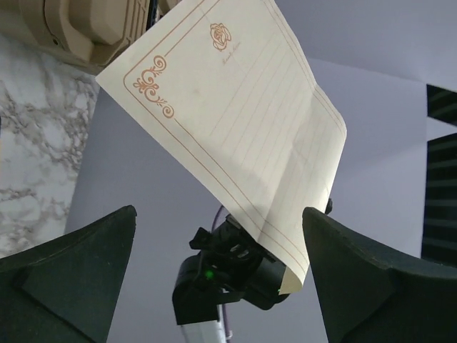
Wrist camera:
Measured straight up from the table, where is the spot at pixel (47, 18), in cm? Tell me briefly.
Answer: Its height is 17.6 cm.
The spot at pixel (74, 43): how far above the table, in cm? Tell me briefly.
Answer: It's 18.6 cm up.
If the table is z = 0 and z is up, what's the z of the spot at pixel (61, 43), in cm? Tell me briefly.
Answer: Its height is 17.9 cm.
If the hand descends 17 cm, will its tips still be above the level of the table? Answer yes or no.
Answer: Yes.
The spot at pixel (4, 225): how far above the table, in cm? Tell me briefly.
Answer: Its height is 0.0 cm.
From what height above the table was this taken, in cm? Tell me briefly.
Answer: It's 34.2 cm up.
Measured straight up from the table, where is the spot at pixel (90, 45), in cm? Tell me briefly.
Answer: Its height is 18.7 cm.
